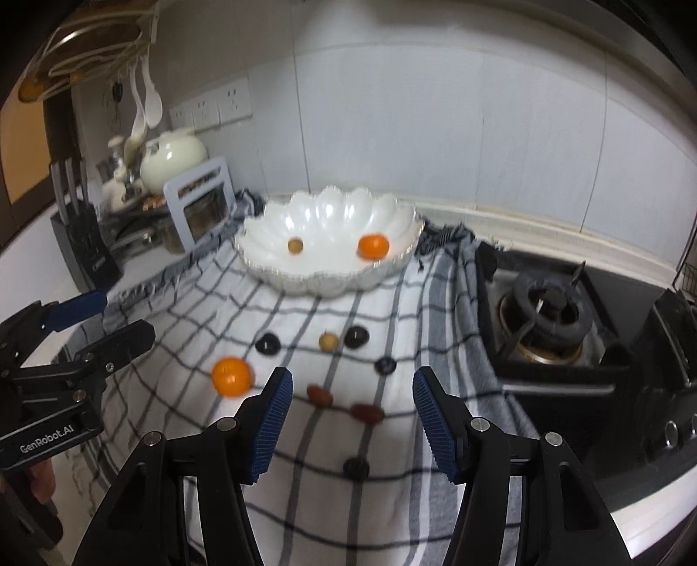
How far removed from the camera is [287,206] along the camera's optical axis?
0.469 m

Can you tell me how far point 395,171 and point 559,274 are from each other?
33.7cm

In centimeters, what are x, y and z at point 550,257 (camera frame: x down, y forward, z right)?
(-8.3, 41.4, 38.5)

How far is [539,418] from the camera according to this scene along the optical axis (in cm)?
20.1

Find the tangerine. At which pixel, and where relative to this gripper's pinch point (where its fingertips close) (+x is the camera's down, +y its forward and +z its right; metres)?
(231,376), offset (0.039, 0.110, -0.120)

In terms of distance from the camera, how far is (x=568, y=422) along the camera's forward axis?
19.1cm

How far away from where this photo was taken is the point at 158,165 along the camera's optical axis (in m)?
0.377

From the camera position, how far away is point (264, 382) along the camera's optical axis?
267mm

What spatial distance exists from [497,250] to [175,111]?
0.755 meters

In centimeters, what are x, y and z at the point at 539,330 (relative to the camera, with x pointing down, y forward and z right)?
(3.3, 23.6, 20.0)

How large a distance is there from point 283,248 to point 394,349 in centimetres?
26.3

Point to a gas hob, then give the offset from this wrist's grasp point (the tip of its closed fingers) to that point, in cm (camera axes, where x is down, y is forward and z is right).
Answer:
(548, 313), offset (-2.0, 12.7, 23.0)

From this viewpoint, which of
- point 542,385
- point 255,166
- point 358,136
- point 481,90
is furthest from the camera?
point 255,166

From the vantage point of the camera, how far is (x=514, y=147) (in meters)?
0.358

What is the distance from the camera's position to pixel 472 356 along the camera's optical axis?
0.774 feet

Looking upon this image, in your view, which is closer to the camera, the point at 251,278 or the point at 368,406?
the point at 368,406

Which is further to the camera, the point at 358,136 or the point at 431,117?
the point at 358,136

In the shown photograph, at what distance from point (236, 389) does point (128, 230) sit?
2.182ft

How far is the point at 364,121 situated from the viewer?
0.407 m
